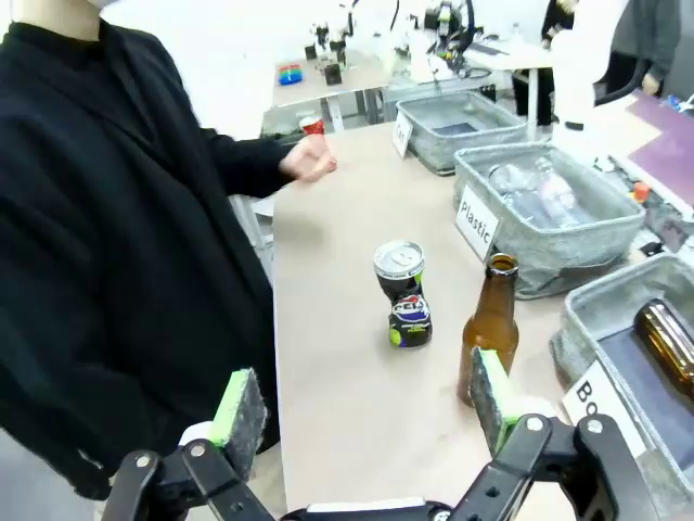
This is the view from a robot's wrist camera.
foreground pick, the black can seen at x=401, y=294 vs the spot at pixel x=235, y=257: black can seen at x=401, y=294
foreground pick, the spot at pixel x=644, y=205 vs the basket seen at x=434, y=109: spot at pixel x=644, y=205
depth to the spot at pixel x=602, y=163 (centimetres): 92.2
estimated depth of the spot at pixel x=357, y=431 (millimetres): 403
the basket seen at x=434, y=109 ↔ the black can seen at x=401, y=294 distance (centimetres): 72.0
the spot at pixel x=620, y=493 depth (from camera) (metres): 0.062
